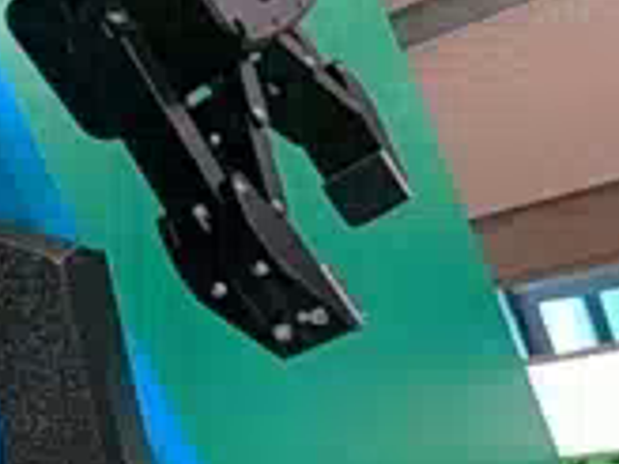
Q: Estimate the distance from the camera to point [534, 160]. Give it in m.
A: 2.41 m
Q: Of point [477, 265] and point [413, 5], which lies nearer to the camera?
A: Point [477, 265]
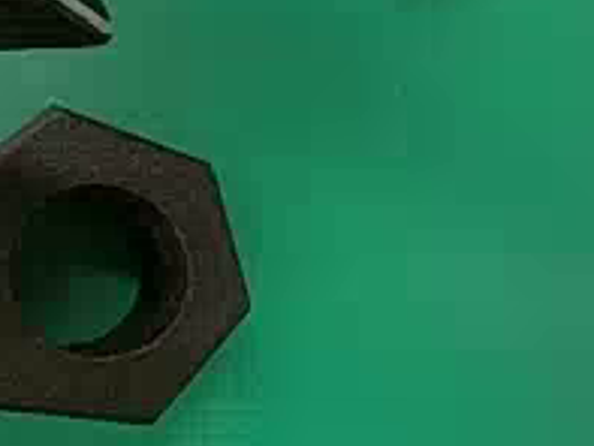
Q: Estimate the distance from the camera to the green bench @ [429, 293]. Give it in m.
A: 0.33 m
Q: Of point [405, 311] and point [40, 233], which lies nearer to the camera?
A: Point [40, 233]
